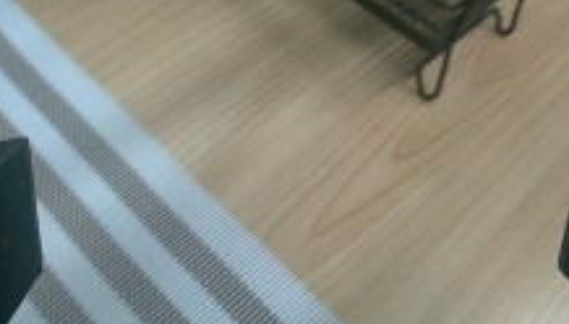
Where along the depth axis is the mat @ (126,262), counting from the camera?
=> 7.7 inches
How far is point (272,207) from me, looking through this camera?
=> 8.4 inches
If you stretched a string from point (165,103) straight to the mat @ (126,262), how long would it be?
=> 2.8 inches
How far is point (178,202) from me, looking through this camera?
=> 8.3 inches
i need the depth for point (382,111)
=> 9.7 inches
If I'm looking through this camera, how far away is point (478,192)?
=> 9.0 inches
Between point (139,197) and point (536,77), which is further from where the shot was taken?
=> point (536,77)
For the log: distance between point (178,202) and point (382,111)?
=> 3.8 inches
